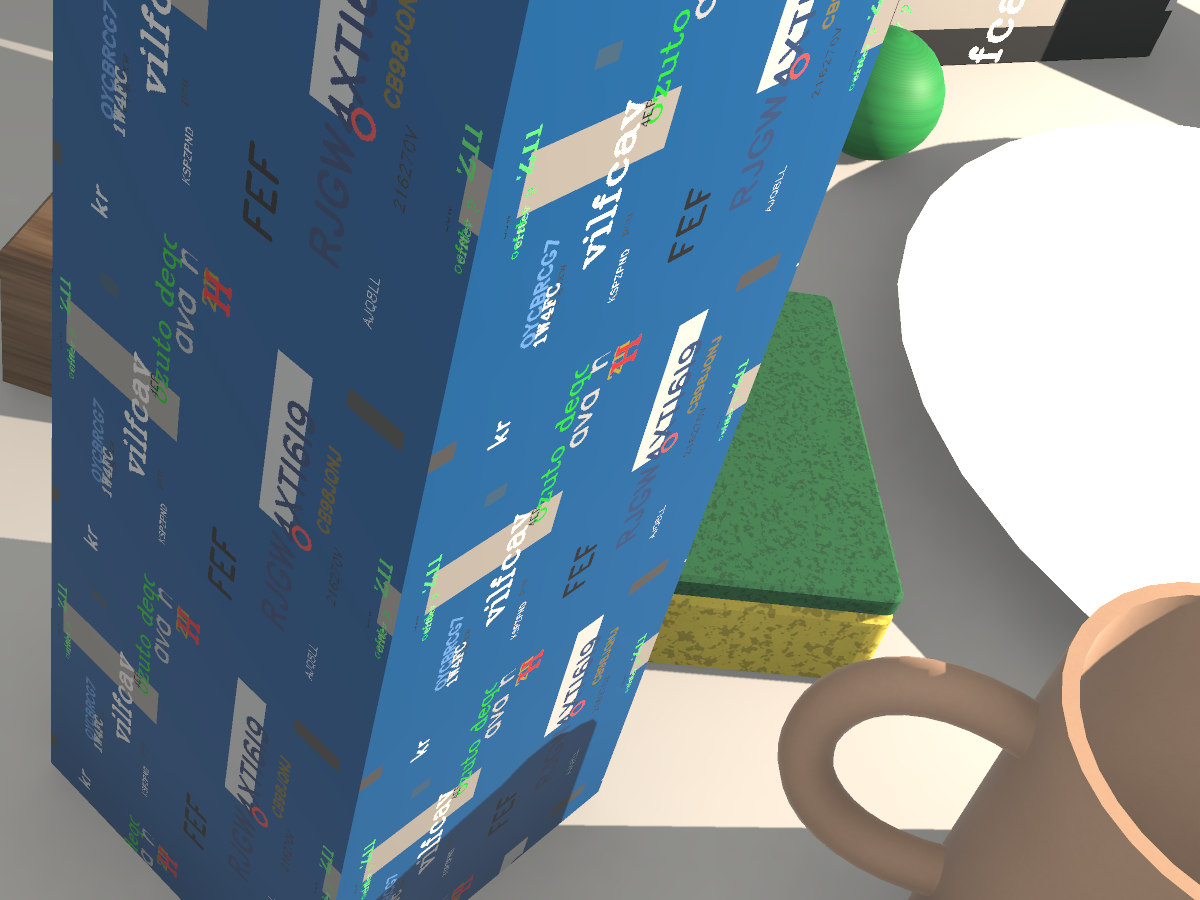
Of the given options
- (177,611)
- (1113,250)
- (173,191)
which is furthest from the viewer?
(1113,250)

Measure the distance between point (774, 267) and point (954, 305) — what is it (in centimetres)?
22.4

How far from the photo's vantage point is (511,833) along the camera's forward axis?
12.10 inches

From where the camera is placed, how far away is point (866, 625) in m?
0.355

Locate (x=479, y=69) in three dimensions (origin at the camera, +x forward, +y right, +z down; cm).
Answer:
(16.3, -1.1, -3.6)

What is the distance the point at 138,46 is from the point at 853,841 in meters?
0.191

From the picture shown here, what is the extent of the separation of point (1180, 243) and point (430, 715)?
0.350 metres

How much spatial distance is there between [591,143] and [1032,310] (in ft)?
1.028

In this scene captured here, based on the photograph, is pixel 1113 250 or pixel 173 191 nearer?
pixel 173 191

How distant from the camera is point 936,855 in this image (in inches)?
12.32

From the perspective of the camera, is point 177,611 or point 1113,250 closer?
point 177,611

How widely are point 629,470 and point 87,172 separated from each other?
8.3 cm

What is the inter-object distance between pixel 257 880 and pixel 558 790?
0.202 ft

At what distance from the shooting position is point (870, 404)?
0.440 metres

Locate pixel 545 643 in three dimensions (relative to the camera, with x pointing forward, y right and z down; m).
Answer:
(0.261, -0.008, 0.029)

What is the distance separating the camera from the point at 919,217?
47.2 cm

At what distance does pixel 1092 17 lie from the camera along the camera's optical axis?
1.927ft

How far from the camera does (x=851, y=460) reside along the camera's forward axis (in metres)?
0.378

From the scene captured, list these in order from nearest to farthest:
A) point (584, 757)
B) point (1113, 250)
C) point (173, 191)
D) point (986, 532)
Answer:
point (173, 191)
point (584, 757)
point (986, 532)
point (1113, 250)

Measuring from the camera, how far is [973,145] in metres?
0.544

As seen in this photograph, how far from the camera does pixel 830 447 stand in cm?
37.9

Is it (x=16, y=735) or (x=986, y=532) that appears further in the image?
(x=986, y=532)

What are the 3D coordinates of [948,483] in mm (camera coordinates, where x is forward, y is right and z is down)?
(424, 86, 8)
